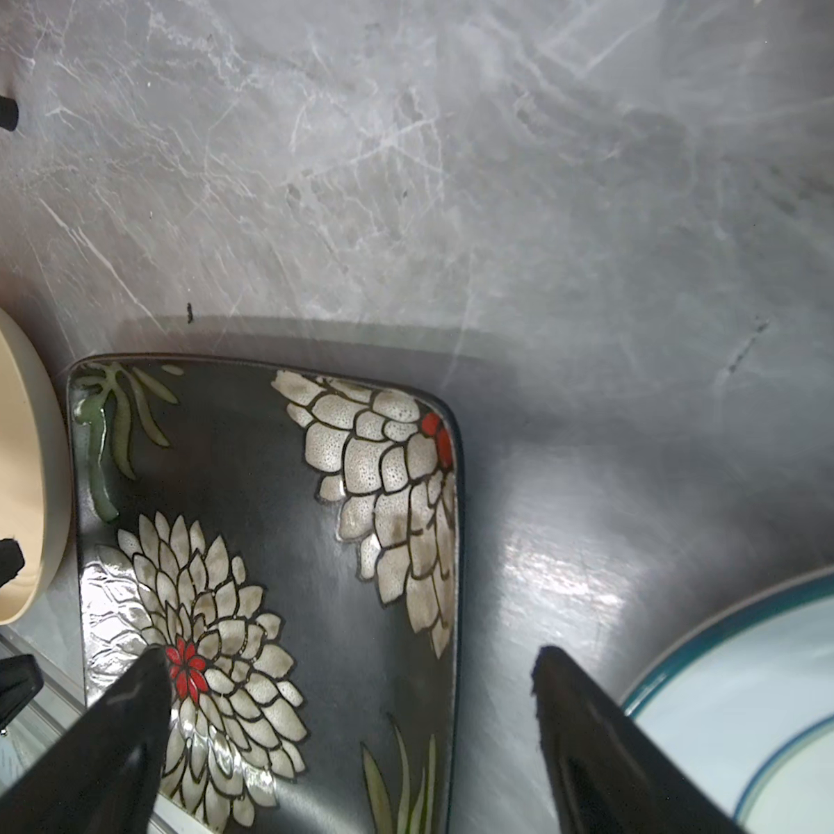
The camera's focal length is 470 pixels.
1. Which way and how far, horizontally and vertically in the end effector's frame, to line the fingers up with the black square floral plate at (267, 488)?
3.1 cm left and 2.4 cm down
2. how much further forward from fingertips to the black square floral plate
9.1 cm
